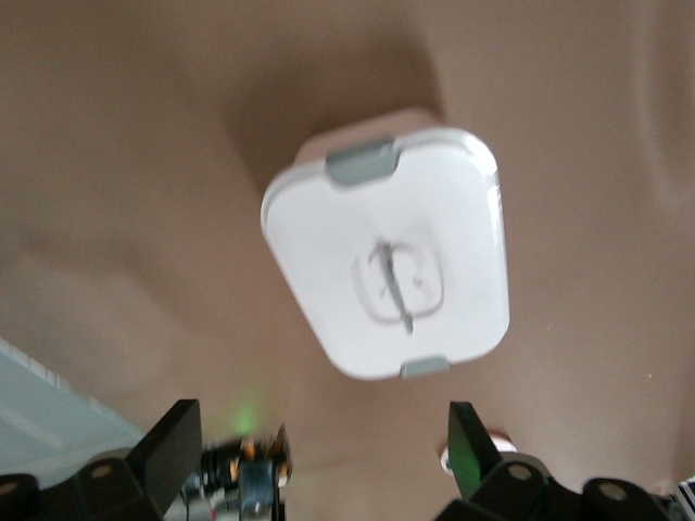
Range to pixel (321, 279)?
In this image, the depth of pixel (321, 279) is roughly 46.9 centimeters.
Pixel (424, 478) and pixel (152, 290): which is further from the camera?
Between pixel (424, 478) and pixel (152, 290), the object deeper in the scene is pixel (424, 478).
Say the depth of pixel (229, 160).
The distance between the lens and pixel (229, 160) is 54.4 centimeters.
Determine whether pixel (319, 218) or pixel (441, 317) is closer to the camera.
Of pixel (319, 218) and pixel (441, 317), the one in front from the camera's view is pixel (319, 218).
